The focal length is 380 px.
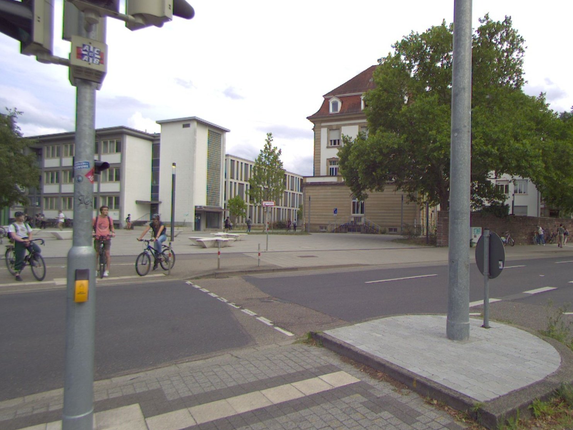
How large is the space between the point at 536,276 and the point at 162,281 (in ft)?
33.7

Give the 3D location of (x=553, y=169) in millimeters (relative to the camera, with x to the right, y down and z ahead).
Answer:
(16099, -2616, 21773)

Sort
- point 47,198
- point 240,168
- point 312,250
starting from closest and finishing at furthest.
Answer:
point 312,250 → point 47,198 → point 240,168

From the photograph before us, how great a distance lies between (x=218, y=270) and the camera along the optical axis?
11.8 meters

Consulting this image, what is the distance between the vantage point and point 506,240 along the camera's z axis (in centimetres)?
2787

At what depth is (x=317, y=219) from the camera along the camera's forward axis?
157 feet

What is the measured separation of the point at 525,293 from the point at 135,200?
4619 centimetres

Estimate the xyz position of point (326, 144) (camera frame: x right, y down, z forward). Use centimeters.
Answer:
(545, -909, 5101)

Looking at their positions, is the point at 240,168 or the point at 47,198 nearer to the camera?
the point at 47,198

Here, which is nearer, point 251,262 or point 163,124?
point 251,262

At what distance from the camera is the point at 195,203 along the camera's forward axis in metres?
46.1

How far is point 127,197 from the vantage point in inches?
1830

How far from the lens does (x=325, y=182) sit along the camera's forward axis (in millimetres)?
47388

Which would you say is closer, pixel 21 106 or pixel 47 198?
pixel 21 106

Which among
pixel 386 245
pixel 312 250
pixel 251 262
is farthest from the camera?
pixel 386 245

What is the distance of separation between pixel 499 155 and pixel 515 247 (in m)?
5.55

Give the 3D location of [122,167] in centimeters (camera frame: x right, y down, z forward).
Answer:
(-1886, -531, 4585)

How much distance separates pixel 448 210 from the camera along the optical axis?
14.1 ft

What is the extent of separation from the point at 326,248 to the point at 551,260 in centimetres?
973

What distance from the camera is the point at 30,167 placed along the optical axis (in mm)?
19964

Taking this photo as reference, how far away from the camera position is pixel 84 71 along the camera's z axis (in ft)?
8.04

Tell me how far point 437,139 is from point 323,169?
29318 millimetres

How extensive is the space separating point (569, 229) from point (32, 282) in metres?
43.0
